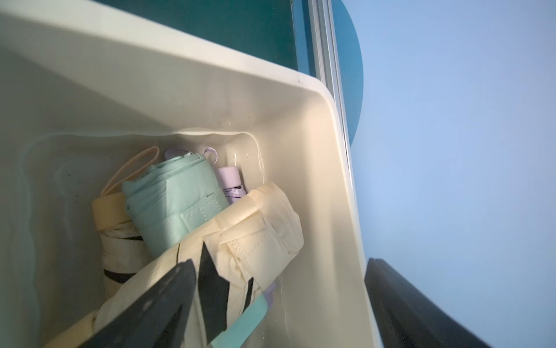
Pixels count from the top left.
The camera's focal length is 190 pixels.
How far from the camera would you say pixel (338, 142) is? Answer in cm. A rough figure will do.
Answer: 18cm.
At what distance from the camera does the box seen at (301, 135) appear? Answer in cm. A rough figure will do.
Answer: 19cm.
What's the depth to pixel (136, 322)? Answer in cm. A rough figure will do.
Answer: 6cm.
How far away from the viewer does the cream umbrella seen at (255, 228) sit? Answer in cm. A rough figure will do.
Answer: 12cm.
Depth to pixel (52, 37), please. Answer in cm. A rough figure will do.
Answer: 6cm.
